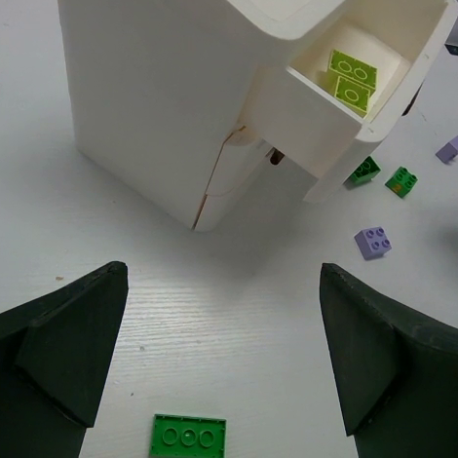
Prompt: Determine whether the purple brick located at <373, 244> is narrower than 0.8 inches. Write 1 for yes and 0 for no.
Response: 0

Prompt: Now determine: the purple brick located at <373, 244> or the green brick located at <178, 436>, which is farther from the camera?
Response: the purple brick

